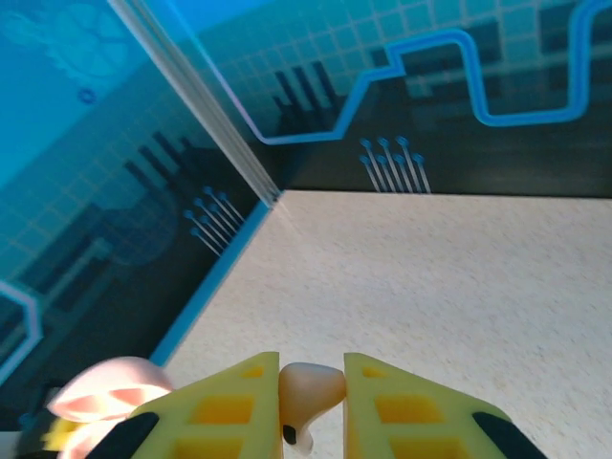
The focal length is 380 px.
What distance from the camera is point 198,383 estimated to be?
73mm

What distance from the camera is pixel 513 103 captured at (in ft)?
1.66

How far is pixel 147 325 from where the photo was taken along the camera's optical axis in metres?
0.79

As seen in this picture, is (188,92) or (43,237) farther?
(188,92)

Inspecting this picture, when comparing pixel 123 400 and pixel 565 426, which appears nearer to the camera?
pixel 123 400

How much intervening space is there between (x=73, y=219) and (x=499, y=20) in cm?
71.9

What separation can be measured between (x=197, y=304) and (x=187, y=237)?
5.95 inches

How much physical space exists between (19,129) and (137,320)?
1.322 feet

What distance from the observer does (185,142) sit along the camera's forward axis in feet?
2.66

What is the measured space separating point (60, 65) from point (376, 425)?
2.540 ft

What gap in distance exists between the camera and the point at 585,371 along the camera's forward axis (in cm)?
42.1

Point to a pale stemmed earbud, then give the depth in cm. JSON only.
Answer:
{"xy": [311, 390], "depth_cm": 8.6}

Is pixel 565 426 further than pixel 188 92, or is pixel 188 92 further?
pixel 188 92

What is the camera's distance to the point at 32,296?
62.4 cm

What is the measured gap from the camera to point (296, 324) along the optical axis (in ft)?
2.16

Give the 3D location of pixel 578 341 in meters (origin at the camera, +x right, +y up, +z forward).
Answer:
(0.324, -0.130, 0.443)

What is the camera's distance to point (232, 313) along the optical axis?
751 mm

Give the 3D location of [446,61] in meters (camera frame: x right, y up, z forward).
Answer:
(0.189, 0.234, 0.507)
